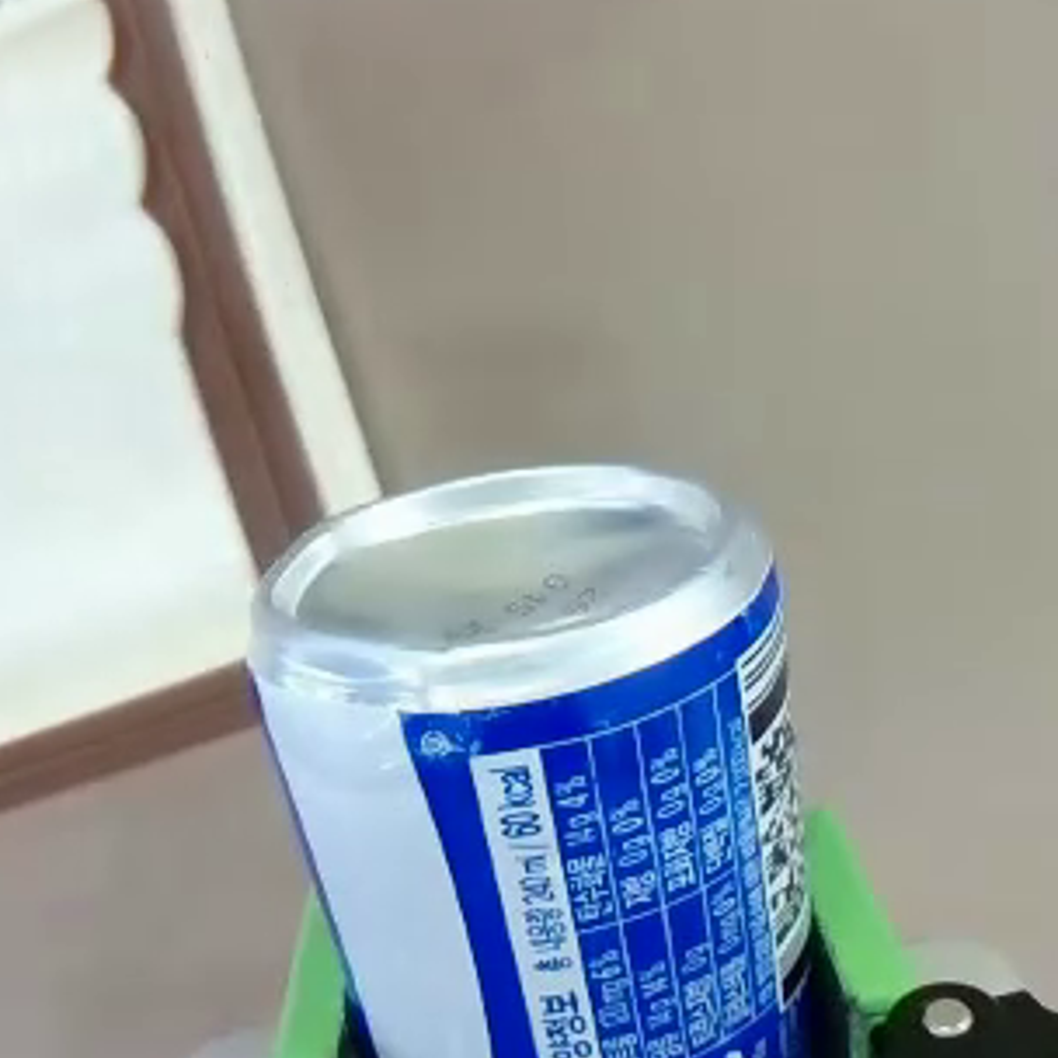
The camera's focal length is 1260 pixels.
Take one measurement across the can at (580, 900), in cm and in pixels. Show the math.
True size ≈ 4.5 cm
Endpoints: (330, 922), (802, 881)
Size in the image = √((802 − 330)² + (922 − 881)²) = 474 px
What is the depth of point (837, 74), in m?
0.441
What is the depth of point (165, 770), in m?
0.415
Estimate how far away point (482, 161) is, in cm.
42.6
